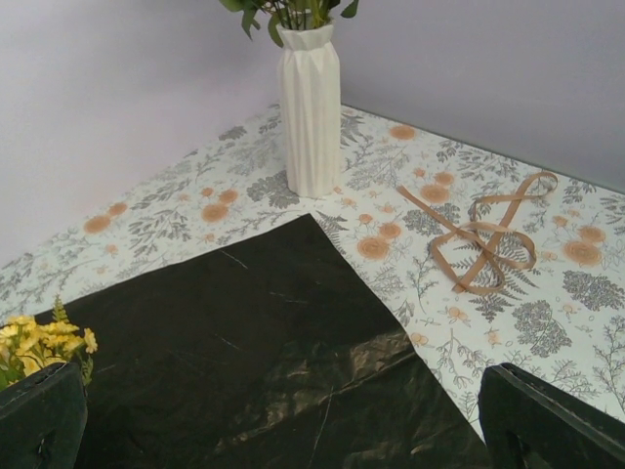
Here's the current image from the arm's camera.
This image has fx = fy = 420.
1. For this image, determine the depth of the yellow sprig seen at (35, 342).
13.6 inches.
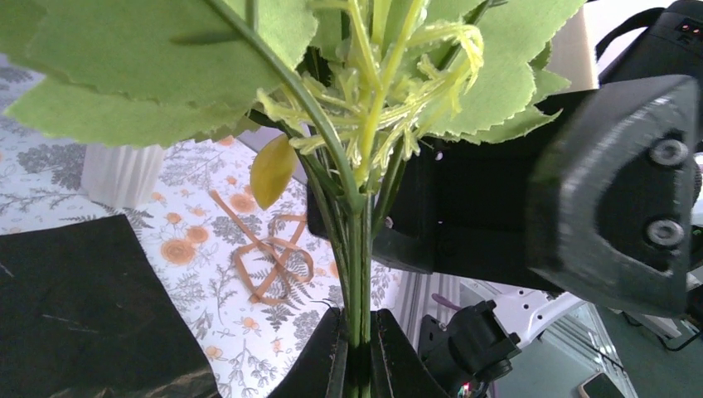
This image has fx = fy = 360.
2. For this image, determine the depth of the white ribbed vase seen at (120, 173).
16.9 inches.
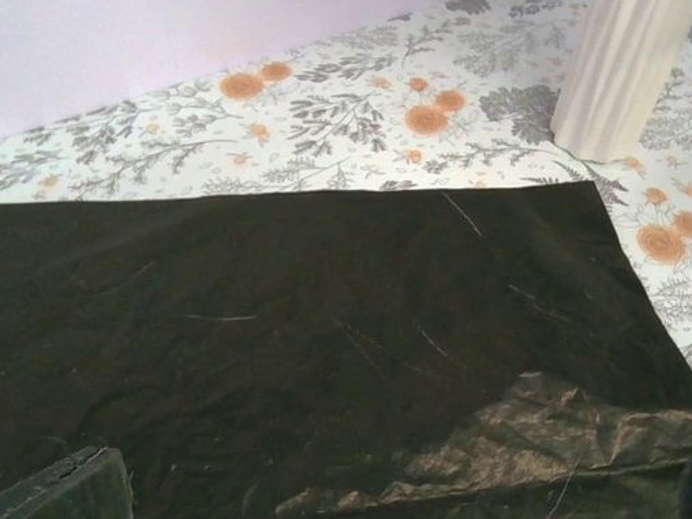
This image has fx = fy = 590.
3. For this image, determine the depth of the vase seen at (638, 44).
16.8 inches.
